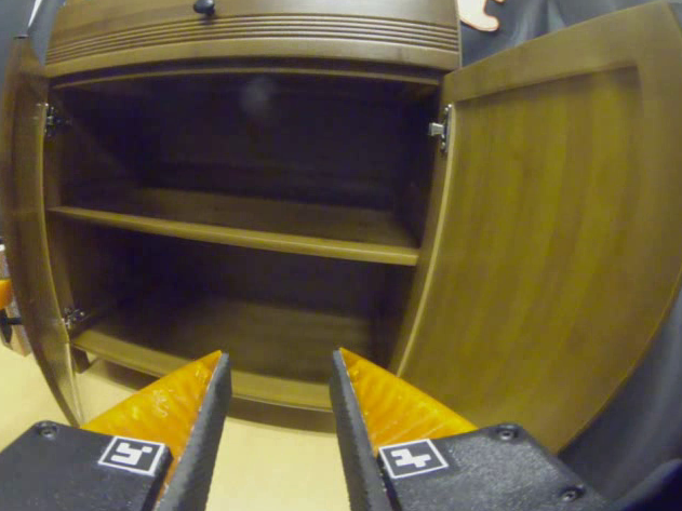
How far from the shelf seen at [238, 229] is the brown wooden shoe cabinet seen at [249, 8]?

29.9cm

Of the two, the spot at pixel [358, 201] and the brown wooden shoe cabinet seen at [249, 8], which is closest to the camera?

the brown wooden shoe cabinet seen at [249, 8]

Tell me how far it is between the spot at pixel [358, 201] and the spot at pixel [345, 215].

13.3cm

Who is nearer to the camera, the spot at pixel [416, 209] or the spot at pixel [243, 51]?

the spot at pixel [243, 51]

